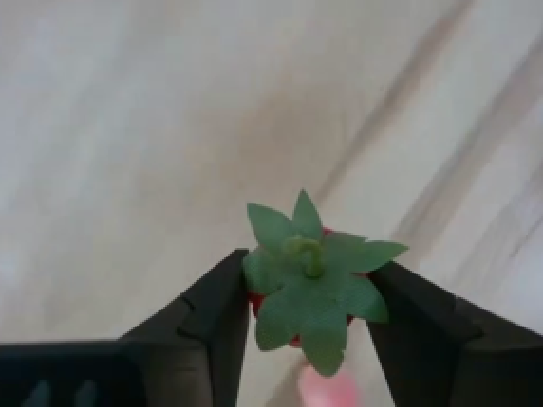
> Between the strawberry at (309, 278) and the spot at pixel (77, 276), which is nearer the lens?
the strawberry at (309, 278)
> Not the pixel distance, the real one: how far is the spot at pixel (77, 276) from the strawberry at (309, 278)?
about 14 cm
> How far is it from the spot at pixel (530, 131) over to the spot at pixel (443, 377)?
about 18 cm
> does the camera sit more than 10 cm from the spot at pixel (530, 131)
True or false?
true
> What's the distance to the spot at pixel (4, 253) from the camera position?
about 17 cm
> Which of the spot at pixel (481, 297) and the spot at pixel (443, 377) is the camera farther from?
the spot at pixel (481, 297)
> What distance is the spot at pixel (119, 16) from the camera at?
about 15 cm
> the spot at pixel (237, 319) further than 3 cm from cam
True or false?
true
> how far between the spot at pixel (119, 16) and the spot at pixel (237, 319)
about 14 cm
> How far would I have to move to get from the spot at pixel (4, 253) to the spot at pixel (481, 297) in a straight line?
about 25 cm
